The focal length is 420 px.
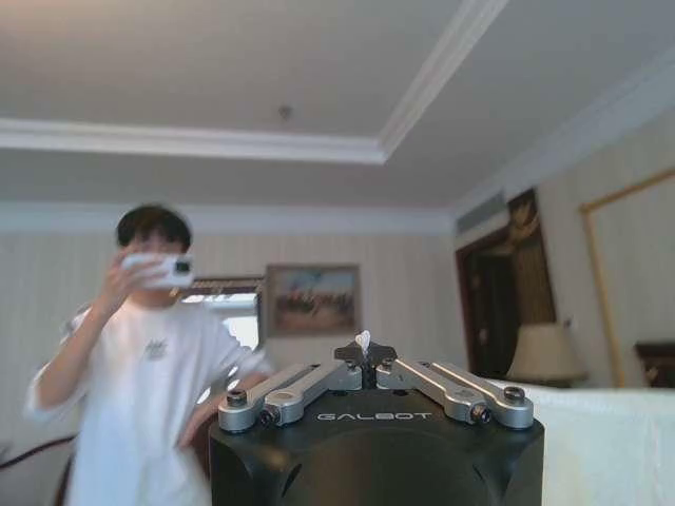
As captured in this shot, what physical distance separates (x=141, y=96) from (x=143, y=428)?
1762mm

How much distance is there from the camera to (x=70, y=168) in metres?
2.579

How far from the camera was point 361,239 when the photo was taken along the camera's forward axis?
372.7 cm

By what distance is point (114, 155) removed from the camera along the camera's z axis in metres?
2.470

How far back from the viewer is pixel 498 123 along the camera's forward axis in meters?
2.459

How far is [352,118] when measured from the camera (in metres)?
2.512

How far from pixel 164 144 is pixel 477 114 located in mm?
1842

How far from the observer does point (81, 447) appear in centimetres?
100.2

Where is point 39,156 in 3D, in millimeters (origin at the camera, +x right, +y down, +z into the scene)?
(-1761, -602, 2418)

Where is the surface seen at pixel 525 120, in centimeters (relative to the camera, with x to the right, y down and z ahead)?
(110.9, -82.2, 245.6)

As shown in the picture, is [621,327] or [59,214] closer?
[621,327]

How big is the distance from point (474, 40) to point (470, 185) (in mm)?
1737

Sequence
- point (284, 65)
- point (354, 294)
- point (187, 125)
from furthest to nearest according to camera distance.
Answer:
point (354, 294), point (187, 125), point (284, 65)

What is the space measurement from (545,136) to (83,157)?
2865 millimetres

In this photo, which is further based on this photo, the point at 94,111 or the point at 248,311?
the point at 248,311

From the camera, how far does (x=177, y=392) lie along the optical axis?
112.6 centimetres

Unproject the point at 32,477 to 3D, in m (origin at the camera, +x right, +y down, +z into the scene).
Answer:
(-1.985, 1.412, 2.668)

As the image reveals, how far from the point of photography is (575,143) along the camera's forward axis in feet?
8.190

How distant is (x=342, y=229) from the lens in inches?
146.07

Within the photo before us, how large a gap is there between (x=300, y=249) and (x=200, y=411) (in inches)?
98.73

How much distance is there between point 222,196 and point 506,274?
253.2 centimetres

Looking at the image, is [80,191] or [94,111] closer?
[94,111]

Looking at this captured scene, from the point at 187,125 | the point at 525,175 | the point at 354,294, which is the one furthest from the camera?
the point at 354,294
